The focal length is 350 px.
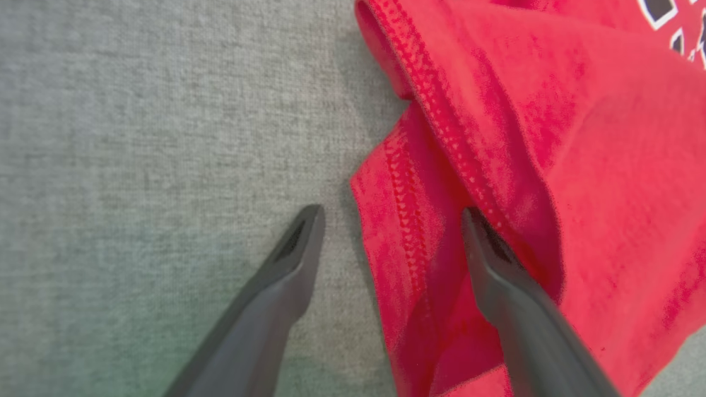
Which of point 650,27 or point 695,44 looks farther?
point 695,44

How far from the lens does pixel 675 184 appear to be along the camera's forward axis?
0.389ft

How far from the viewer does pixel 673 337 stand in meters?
0.124

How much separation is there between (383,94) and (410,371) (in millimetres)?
82

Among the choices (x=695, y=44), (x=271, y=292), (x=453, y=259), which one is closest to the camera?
(x=271, y=292)

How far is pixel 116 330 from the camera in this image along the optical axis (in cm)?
8.2

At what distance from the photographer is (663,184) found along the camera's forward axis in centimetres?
11.8

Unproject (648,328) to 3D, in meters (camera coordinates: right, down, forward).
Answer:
(0.115, 0.051, 0.122)

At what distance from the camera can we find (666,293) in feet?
0.408

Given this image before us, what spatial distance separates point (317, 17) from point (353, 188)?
0.167 ft

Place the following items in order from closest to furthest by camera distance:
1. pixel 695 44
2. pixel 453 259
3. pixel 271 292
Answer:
pixel 271 292
pixel 453 259
pixel 695 44

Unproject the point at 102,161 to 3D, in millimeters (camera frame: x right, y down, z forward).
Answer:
(-58, -9, 82)

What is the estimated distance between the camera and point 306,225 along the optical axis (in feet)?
0.295

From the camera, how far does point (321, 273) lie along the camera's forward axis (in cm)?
9.6

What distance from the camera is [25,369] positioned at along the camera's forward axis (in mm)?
76

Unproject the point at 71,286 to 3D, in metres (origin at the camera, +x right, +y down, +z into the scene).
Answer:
(-0.063, 0.020, 0.080)

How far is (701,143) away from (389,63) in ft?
0.431

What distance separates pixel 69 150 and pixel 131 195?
16 mm

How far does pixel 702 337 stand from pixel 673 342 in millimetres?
50

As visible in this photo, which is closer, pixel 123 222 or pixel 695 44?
pixel 123 222

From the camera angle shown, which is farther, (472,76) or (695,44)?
(695,44)

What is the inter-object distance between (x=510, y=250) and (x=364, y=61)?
0.222 ft

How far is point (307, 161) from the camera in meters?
0.096
